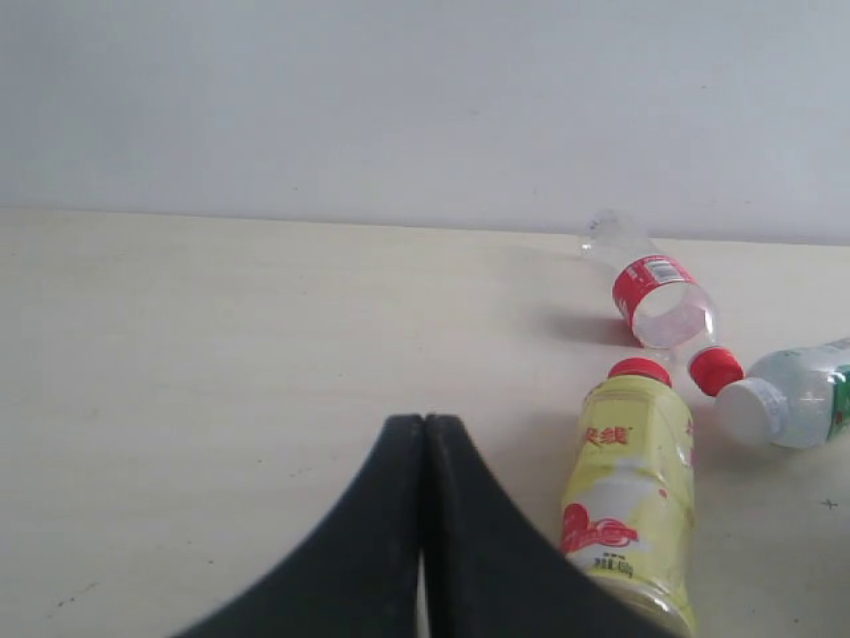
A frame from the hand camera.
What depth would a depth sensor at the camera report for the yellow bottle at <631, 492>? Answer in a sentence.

As far as I can tell, the yellow bottle at <631, 492> is 309 millimeters from the camera.

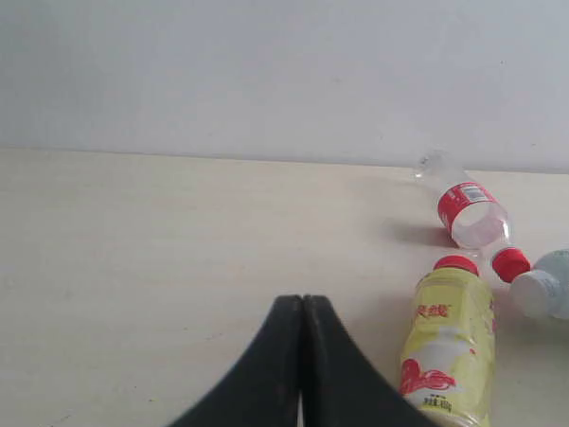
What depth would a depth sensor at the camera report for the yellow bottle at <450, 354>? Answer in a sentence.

As far as I can tell, the yellow bottle at <450, 354> is 307 millimeters from the camera.

